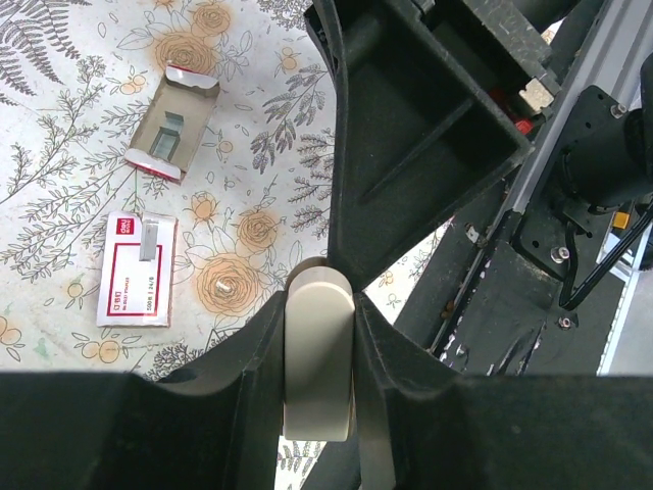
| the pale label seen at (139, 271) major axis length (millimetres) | 62 |
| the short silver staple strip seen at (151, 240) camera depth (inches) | 9.3 |
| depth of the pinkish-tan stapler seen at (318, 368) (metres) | 0.120 |
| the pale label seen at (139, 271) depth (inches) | 9.0 |
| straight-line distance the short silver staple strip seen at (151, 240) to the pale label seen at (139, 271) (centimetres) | 2.0 |
